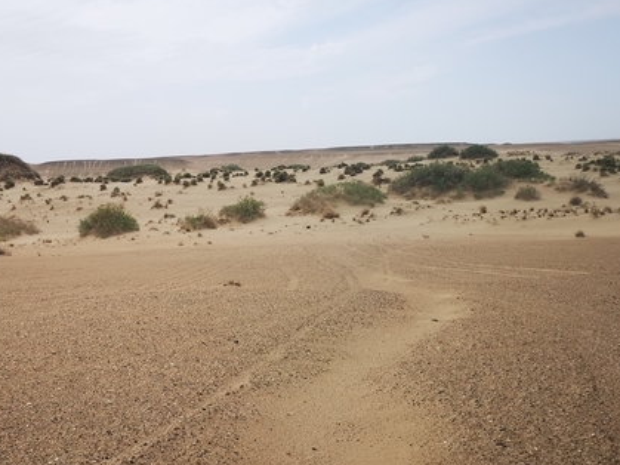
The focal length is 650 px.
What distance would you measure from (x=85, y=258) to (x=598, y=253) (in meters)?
13.4

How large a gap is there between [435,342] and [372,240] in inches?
489

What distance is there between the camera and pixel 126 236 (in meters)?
24.4

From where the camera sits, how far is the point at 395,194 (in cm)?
3599

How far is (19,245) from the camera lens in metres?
22.6

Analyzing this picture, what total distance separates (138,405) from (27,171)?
56.9m

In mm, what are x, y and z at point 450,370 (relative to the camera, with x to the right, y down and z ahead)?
(1548, 1548, 7524)

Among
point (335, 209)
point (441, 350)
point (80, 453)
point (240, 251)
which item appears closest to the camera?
point (80, 453)

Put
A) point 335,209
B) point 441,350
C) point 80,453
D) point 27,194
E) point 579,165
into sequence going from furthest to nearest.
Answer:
point 579,165
point 27,194
point 335,209
point 441,350
point 80,453

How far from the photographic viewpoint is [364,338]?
9.16m

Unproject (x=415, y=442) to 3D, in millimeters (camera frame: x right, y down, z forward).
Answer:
(884, 1798, 5745)

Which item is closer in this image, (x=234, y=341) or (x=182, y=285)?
(x=234, y=341)

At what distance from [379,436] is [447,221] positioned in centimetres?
2077

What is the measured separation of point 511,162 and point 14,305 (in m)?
32.0

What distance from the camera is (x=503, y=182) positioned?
114ft

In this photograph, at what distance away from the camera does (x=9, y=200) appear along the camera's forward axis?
3811 centimetres

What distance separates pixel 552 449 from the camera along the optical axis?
5457 millimetres

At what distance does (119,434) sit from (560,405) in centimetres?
409

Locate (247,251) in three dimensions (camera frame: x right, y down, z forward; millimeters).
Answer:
(-1831, 538, 18754)

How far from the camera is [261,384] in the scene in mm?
7146

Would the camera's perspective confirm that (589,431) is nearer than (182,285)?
Yes

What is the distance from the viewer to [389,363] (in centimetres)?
798

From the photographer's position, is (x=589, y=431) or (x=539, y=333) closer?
(x=589, y=431)
